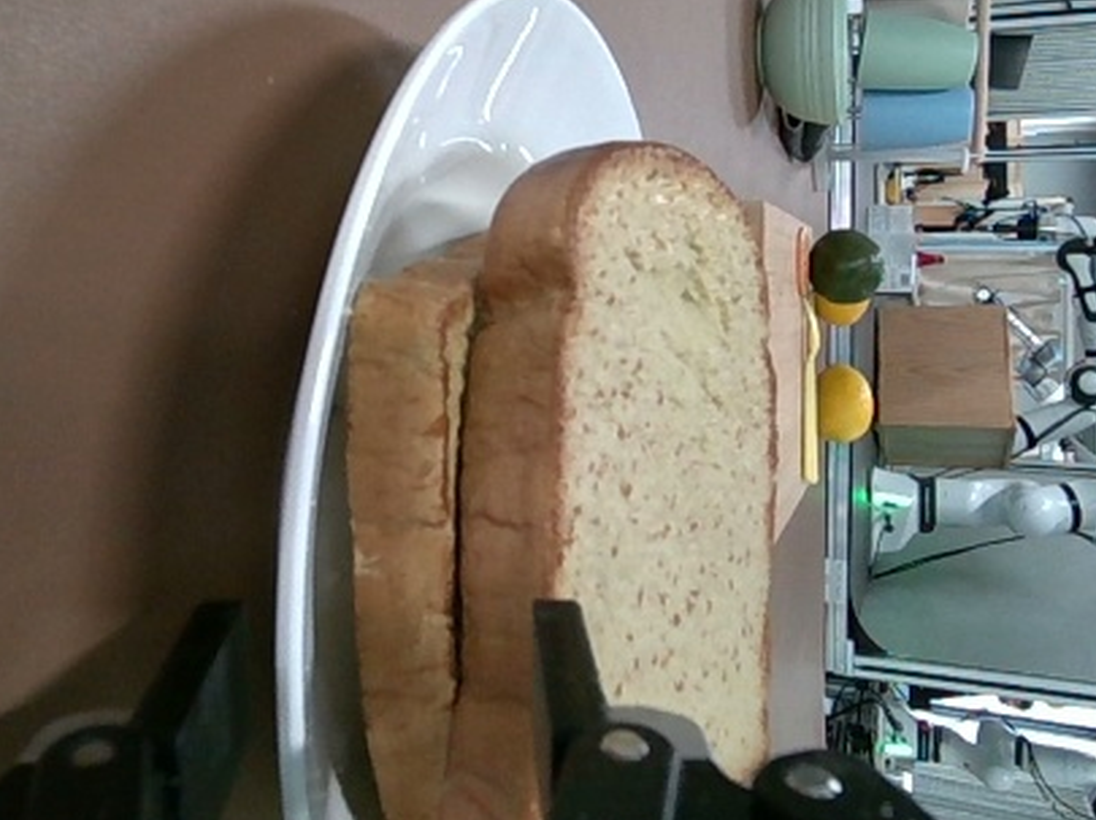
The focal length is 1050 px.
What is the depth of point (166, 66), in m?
0.164
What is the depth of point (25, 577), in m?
0.137
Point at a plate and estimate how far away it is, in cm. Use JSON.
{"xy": [515, 85], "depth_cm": 24.1}
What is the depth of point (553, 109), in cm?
26.2
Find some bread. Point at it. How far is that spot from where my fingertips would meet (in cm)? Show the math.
Where the fingertips would meet: pixel (389, 657), depth ≈ 16.4 cm
Bread: pixel (412, 317), depth ≈ 16.8 cm
Forward = object depth - fingertip depth = 16.8 - 16.4 = 0.4 cm
Right of the fingertips ≈ 0.4 cm
Down from the fingertips ≈ -5.3 cm
Total distance = √(forward² + right² + down²) = √(0.4² + 0.4² + (-5.3)²) = 5.3 cm
